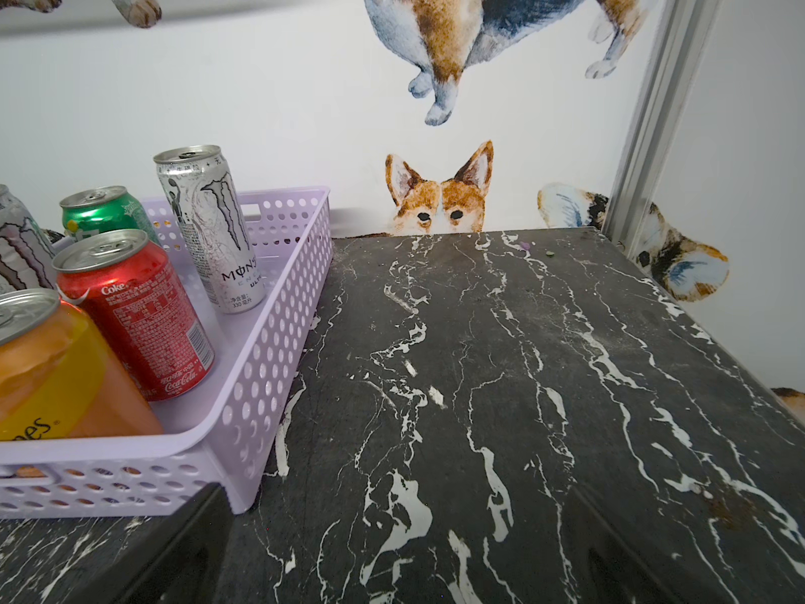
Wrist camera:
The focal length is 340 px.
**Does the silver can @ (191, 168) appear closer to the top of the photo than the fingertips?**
Yes.

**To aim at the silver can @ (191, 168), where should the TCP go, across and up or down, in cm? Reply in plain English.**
Pointing the fingers straight at the silver can @ (191, 168) calls for a shift of 17.3 cm to the left and 5.8 cm up.

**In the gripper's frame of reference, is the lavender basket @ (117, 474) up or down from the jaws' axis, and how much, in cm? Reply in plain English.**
The up/down move of the end effector in its own frame that lines it up with the lavender basket @ (117, 474) is 5.5 cm down.

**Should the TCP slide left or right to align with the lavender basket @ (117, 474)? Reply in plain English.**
In the photo, the lavender basket @ (117, 474) is found to the left of the gripper.

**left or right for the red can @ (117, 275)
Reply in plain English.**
With respect to the fingers, the red can @ (117, 275) is located on the left.

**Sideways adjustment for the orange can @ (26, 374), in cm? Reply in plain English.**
Measured sideways from the fingers, the position of the orange can @ (26, 374) is 17.8 cm to the left.

